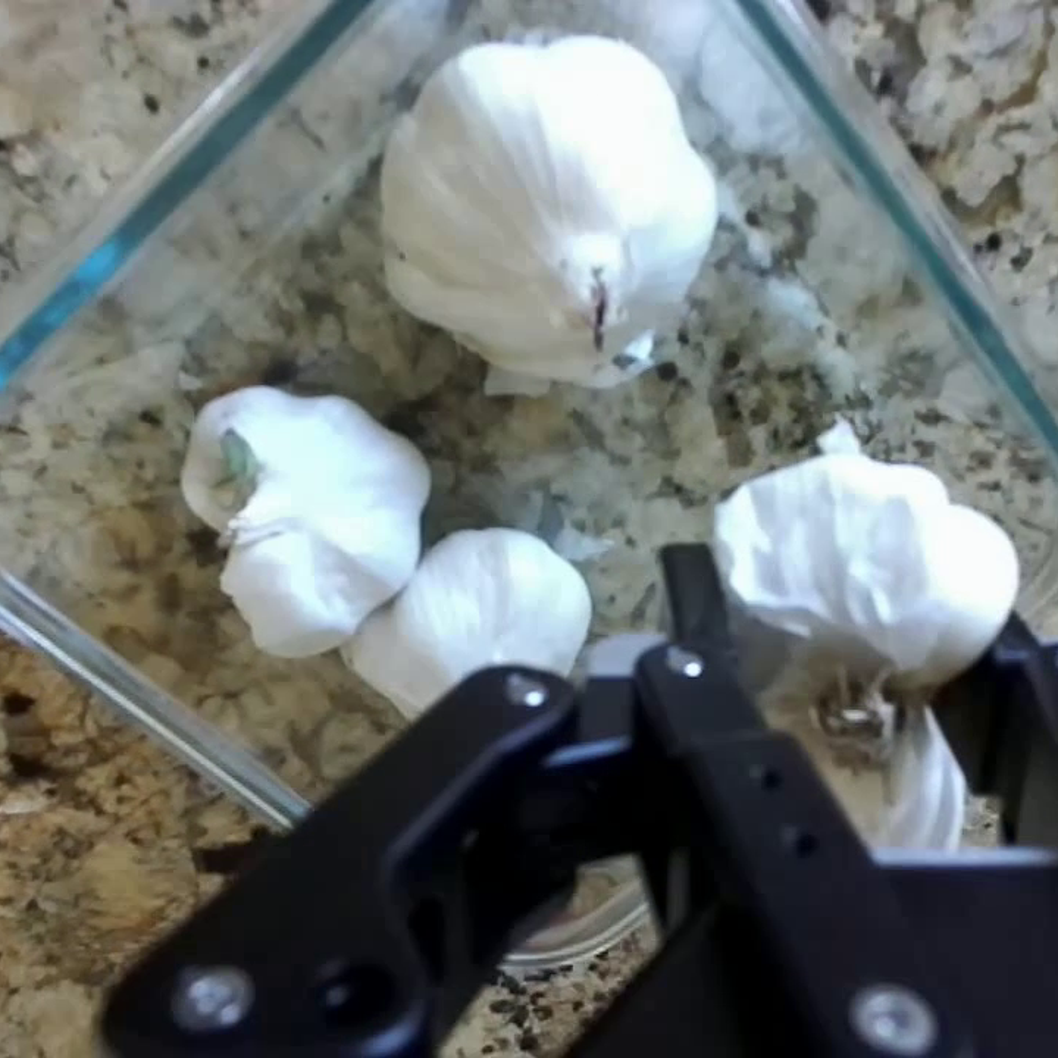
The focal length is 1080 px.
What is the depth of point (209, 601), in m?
0.253
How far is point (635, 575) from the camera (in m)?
0.263
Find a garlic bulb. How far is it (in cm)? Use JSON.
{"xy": [329, 475], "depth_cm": 20.4}
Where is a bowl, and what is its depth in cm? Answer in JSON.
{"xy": [212, 296], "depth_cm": 22.6}
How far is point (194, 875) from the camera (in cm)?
28.3
